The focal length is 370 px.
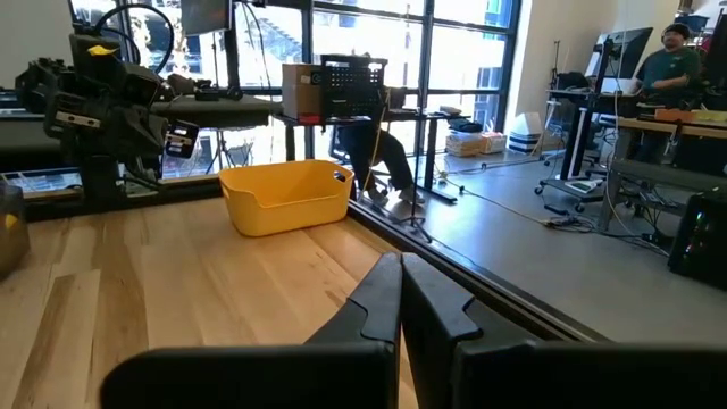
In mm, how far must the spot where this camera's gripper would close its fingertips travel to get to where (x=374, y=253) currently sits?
414

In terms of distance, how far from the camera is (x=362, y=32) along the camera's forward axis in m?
3.748

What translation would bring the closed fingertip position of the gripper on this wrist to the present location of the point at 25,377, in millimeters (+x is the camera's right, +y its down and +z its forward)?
(-289, 120, 186)

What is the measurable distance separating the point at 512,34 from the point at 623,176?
2831 mm

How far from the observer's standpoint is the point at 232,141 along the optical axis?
10.093 feet

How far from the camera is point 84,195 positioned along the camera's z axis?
24.37 inches

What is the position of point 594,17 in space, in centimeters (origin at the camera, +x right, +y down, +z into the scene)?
(298.9, -251.2, 487.3)

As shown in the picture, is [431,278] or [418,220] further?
[418,220]

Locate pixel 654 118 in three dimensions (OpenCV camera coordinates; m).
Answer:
(1.942, -0.595, 2.495)

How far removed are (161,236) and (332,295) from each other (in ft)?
0.992

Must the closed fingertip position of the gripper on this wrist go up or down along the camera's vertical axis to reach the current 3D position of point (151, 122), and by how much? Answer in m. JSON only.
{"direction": "up", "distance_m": 0.133}

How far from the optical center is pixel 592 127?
3.719 metres

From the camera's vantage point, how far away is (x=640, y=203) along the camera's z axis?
2803 millimetres

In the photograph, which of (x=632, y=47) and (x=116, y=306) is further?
(x=632, y=47)

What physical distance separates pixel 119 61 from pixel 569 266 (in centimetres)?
248.9

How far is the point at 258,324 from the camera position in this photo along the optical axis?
0.368 m

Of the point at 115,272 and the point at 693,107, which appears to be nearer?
the point at 115,272

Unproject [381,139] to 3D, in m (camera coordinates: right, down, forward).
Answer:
(0.084, -0.531, 2.944)

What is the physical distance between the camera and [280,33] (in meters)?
3.322

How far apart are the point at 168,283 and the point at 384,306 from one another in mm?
438

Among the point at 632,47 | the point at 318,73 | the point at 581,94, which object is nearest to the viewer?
the point at 318,73

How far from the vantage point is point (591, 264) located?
2356 mm

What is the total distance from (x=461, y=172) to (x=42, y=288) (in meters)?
4.129

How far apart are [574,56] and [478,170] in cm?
227.4

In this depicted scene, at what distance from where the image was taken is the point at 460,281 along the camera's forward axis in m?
0.442

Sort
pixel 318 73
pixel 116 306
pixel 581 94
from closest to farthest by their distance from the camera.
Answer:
pixel 116 306 → pixel 318 73 → pixel 581 94

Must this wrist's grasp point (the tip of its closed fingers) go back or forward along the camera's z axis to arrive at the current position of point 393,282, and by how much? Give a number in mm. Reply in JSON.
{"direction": "back", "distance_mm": 27}
